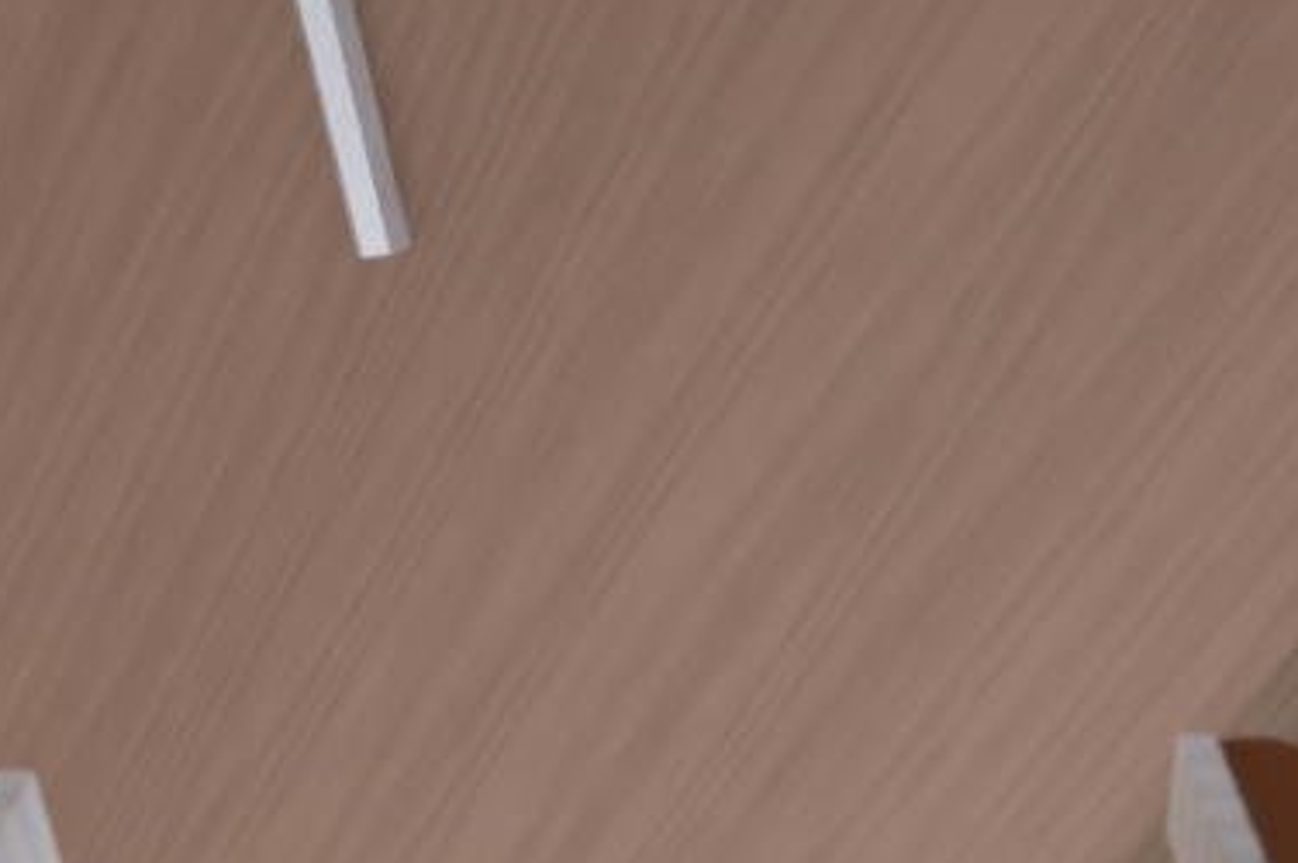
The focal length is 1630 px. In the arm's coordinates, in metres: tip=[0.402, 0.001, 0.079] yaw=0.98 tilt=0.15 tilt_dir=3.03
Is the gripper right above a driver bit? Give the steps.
Driver bit: at (329, 32)
Where the gripper would land: (742, 312)
Error right in the image ≈ -0.046 m
Error up in the image ≈ 0.034 m
Image right, in the arm's axes = (cos(yaw), sin(yaw)) = (cos(0.98), sin(0.98)) = (0.557, 0.830)
Image up, in the arm's axes = (-sin(yaw), cos(yaw)) = (-0.830, 0.557)
Move = error right · image right + error up · image up = -0.046 · (0.557, 0.830) + 0.034 · (-0.830, 0.557) = (-0.054, -0.019) m
New position = tip + move = (0.402, 0.001) + (-0.054, -0.019) = (0.348, -0.018) m
Distance to move = √((-0.054)² + (-0.019)²) = 0.057 m
Lined up (within 0.02 m)? 0.057 ≥ 0.02, so no
